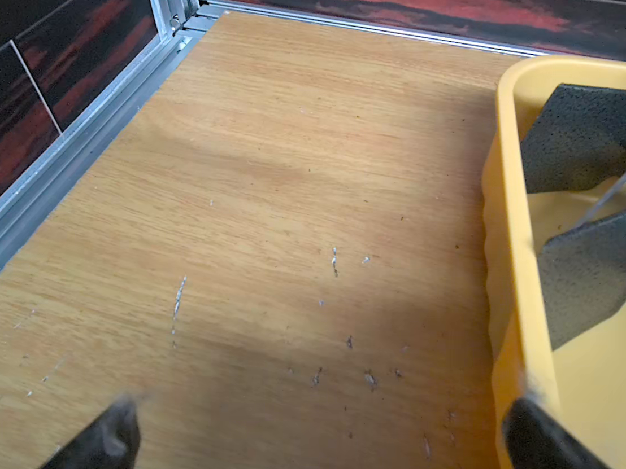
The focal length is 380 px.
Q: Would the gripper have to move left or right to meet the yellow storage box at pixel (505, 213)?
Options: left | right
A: right
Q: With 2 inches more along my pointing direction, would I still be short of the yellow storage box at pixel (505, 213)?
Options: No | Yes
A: Yes
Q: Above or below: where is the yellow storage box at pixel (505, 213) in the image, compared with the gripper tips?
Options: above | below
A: above
